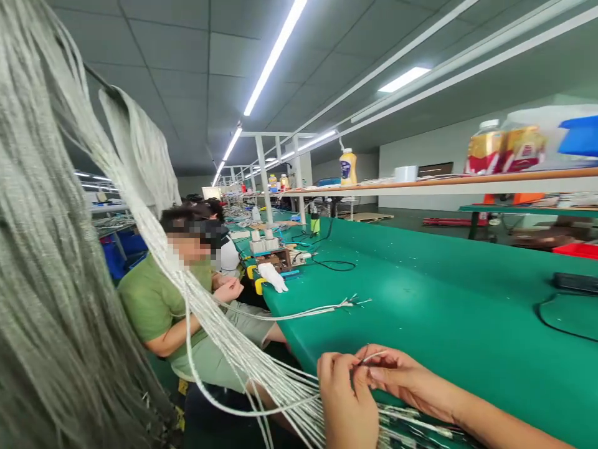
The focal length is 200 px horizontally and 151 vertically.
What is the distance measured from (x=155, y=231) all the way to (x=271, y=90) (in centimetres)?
298.7

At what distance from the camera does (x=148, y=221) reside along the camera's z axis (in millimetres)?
371

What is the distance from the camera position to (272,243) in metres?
0.785

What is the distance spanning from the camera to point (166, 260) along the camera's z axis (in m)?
0.361

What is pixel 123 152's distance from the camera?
28.81 inches

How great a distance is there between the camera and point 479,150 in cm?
57.7

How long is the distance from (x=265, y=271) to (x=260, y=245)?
133 millimetres

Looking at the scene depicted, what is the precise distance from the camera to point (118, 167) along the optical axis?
359 mm

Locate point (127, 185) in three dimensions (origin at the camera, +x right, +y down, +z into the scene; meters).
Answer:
(-0.347, -0.104, 0.364)

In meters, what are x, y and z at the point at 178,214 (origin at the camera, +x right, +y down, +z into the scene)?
(-0.391, -0.044, 0.601)

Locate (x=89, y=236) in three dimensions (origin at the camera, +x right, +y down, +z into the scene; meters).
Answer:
(-0.477, 0.035, 0.399)

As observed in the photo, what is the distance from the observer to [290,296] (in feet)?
2.233

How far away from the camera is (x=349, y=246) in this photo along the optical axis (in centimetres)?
114.8

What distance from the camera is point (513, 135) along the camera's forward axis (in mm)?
540
